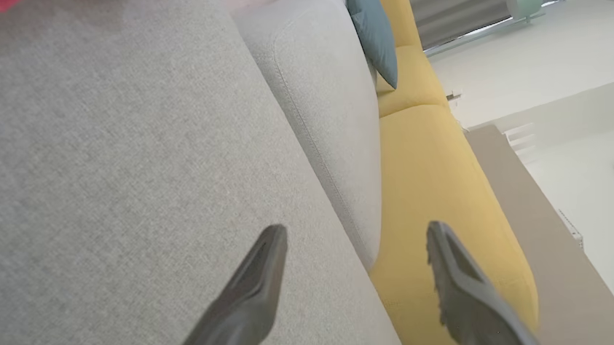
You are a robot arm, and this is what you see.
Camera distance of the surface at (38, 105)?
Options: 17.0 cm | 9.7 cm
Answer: 17.0 cm
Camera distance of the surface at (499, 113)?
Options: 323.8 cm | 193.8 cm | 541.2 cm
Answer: 193.8 cm
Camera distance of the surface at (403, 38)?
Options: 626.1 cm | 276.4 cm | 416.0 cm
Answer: 276.4 cm
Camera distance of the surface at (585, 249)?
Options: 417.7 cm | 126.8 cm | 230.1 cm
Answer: 126.8 cm
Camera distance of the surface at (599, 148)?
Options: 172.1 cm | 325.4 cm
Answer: 172.1 cm
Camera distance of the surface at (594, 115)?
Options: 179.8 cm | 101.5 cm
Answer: 179.8 cm
